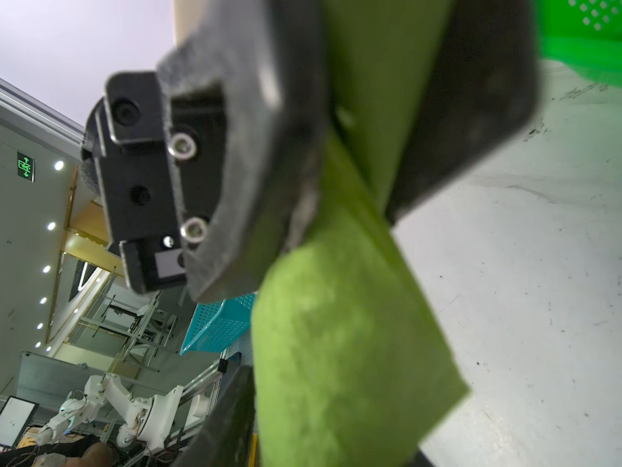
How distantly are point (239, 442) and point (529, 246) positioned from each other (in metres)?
0.289

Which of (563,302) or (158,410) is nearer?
(563,302)

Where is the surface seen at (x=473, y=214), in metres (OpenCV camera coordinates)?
(0.189, -0.022, 0.314)

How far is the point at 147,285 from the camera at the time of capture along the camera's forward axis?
92mm

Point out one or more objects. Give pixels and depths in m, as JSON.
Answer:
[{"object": "teal basket", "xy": [220, 323], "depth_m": 0.606}]

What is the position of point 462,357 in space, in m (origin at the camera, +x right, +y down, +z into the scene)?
(0.141, 0.108, 0.257)

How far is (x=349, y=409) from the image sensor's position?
39 millimetres

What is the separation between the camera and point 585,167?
24.5 centimetres

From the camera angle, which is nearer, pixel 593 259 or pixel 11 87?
pixel 593 259

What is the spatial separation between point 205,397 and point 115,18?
0.798 m

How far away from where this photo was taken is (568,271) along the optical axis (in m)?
0.223

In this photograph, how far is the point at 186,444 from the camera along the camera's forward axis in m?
0.652

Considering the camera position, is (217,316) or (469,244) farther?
(217,316)

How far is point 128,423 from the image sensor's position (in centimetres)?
74.1

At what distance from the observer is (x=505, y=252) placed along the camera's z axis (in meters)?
0.268

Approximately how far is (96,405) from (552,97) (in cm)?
113.3

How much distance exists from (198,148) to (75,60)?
0.617m

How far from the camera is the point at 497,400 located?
8.77 inches
